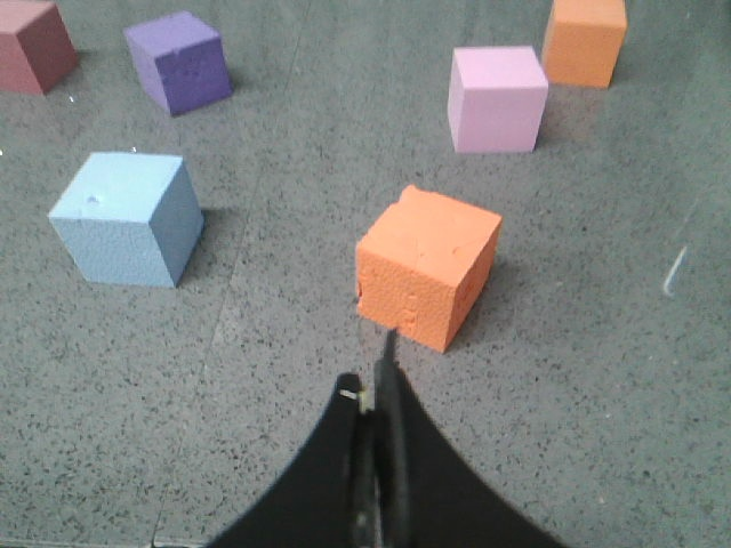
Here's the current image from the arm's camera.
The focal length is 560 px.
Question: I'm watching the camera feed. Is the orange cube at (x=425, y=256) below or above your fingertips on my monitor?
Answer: above

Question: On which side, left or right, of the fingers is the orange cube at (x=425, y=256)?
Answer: right

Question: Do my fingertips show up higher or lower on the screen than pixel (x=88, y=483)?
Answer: higher

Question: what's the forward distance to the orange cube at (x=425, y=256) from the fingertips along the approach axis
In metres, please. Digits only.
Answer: 0.178

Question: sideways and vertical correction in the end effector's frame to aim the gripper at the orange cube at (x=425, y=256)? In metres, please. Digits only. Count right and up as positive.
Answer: [0.029, -0.030]

